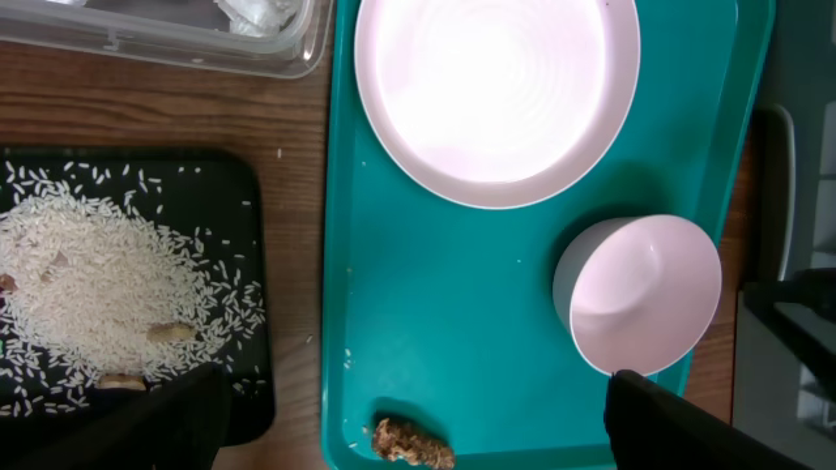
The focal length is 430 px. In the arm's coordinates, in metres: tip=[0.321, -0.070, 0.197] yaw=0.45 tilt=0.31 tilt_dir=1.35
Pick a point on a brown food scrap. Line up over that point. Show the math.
Brown food scrap: at (173, 332)
Going straight down, the gripper lands at: (359, 224)
Gap right in the picture ≈ -0.124 m
Gap up in the picture ≈ -0.068 m
Picture right, in the arm's axes = (cos(yaw), sin(yaw)) = (cos(0.45), sin(0.45)) = (0.900, 0.435)
Picture up, in the arm's axes = (-sin(yaw), cos(yaw)) = (-0.435, 0.900)
Move = gap right · picture right + gap up · picture up = -0.124 · (0.900, 0.435) + (-0.068) · (-0.435, 0.900) = (-0.082, -0.115) m
New position = tip + move = (0.321, -0.070) + (-0.082, -0.115) = (0.239, -0.185) m
Distance to move = √((-0.082)² + (-0.115)²) = 0.141 m
Lined up before moving (within 0.02 m)? 0.141 ≥ 0.02, so no
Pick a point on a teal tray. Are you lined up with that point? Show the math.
Teal tray: at (468, 364)
Going straight down, the gripper lands at: (359, 224)
Gap right in the picture ≈ 0.081 m
Gap up in the picture ≈ -0.113 m
Picture right, in the arm's axes = (cos(yaw), sin(yaw)) = (cos(0.45), sin(0.45)) = (0.900, 0.435)
Picture up, in the arm's axes = (-sin(yaw), cos(yaw)) = (-0.435, 0.900)
Move = gap right · picture right + gap up · picture up = 0.081 · (0.900, 0.435) + (-0.113) · (-0.435, 0.900) = (0.122, -0.066) m
New position = tip + move = (0.321, -0.070) + (0.122, -0.066) = (0.443, -0.136) m
Distance to move = √(0.122² + (-0.066)²) = 0.139 m
Lined up (within 0.02 m)? 0.139 ≥ 0.02, so no
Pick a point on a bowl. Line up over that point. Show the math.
Bowl: at (636, 273)
Going straight down, the gripper lands at: (359, 224)
Gap right in the picture ≈ 0.213 m
Gap up in the picture ≈ -0.044 m
Picture right, in the arm's axes = (cos(yaw), sin(yaw)) = (cos(0.45), sin(0.45)) = (0.900, 0.435)
Picture up, in the arm's axes = (-sin(yaw), cos(yaw)) = (-0.435, 0.900)
Move = gap right · picture right + gap up · picture up = 0.213 · (0.900, 0.435) + (-0.044) · (-0.435, 0.900) = (0.211, 0.053) m
New position = tip + move = (0.321, -0.070) + (0.211, 0.053) = (0.532, -0.017) m
Distance to move = √(0.211² + 0.053²) = 0.218 m
Lined up before moving (within 0.02 m)? 0.218 ≥ 0.02, so no
